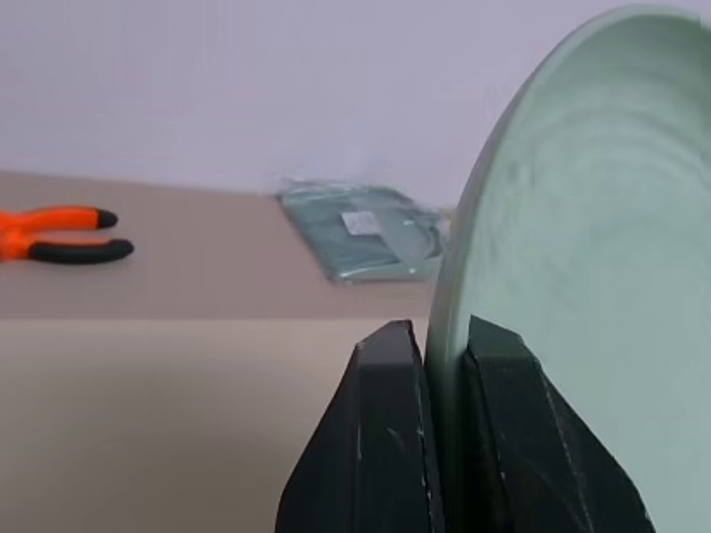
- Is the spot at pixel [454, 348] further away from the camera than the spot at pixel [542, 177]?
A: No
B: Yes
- A
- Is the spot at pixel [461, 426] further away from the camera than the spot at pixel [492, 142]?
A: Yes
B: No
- B
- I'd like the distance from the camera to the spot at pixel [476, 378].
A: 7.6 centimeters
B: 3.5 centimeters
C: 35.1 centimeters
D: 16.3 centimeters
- A
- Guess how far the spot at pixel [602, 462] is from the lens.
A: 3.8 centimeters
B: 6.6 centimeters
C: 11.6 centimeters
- B
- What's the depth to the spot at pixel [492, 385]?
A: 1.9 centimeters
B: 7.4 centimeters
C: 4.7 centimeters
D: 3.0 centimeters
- B
